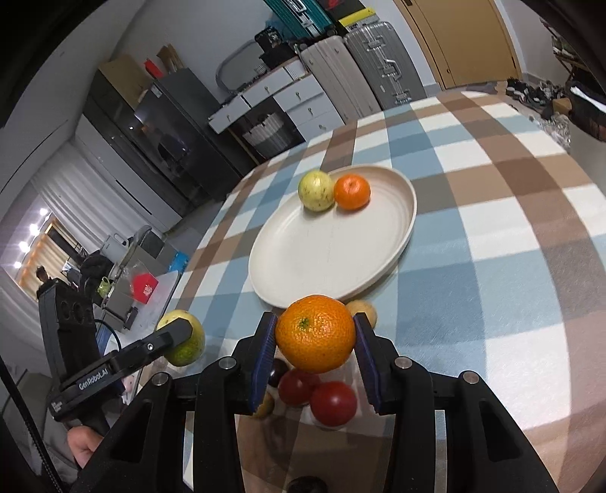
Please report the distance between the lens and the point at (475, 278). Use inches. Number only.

6.2

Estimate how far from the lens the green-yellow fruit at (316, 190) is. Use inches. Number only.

11.3

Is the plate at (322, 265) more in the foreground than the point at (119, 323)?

yes

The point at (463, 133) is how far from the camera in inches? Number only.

10.7

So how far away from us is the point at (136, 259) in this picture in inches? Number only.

48.2

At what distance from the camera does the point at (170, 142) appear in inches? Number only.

90.4

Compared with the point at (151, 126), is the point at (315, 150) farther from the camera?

no

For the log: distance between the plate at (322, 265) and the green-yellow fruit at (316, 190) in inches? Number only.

3.9

